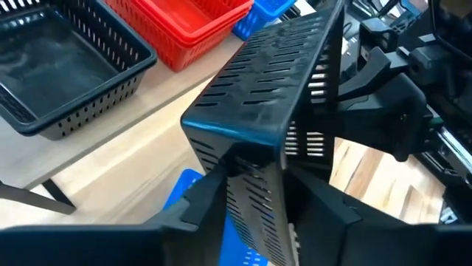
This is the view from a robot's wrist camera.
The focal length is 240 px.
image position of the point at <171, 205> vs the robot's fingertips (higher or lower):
lower
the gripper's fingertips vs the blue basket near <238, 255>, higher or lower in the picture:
higher
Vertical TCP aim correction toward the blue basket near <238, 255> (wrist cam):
down
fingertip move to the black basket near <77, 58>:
left by 17.0 cm; up by 4.6 cm; forward by 15.0 cm
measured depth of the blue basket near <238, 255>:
36.3 cm
